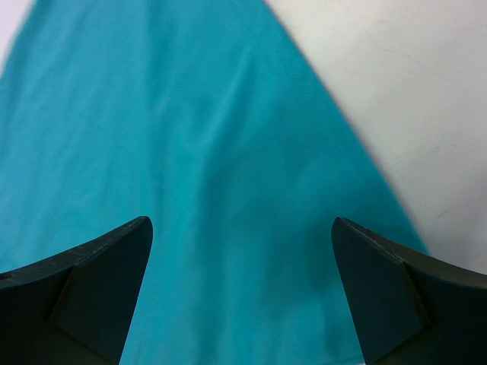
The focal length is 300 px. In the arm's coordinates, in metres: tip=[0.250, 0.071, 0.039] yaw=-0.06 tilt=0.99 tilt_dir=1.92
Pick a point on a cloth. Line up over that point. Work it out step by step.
Cloth: at (181, 113)
Going straight down, the gripper lands at: (269, 212)
Gap right in the image ≈ -0.070 m
Gap up in the image ≈ 0.068 m
Image right, in the arm's axes = (cos(yaw), sin(yaw)) = (cos(-0.06), sin(-0.06)) = (0.998, -0.060)
Image up, in the arm's axes = (-sin(yaw), cos(yaw)) = (0.060, 0.998)
Move = gap right * image right + gap up * image up = -0.070 * (0.998, -0.060) + 0.068 * (0.060, 0.998) = (-0.066, 0.072) m
New position = tip + move = (0.250, 0.071) + (-0.066, 0.072) = (0.184, 0.143) m
Length of the move = sqrt((-0.066)^2 + 0.072^2) = 0.098 m
Lined up already (within 0.02 m)? 0.098 >= 0.02, so no
